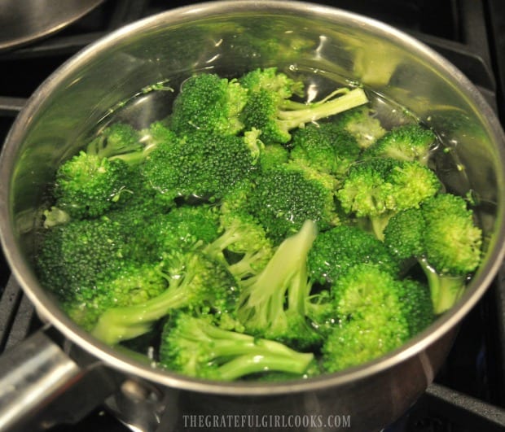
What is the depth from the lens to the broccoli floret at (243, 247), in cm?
56.4
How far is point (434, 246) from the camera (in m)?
0.560
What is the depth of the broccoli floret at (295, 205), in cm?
57.1
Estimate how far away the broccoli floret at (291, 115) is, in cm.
61.5
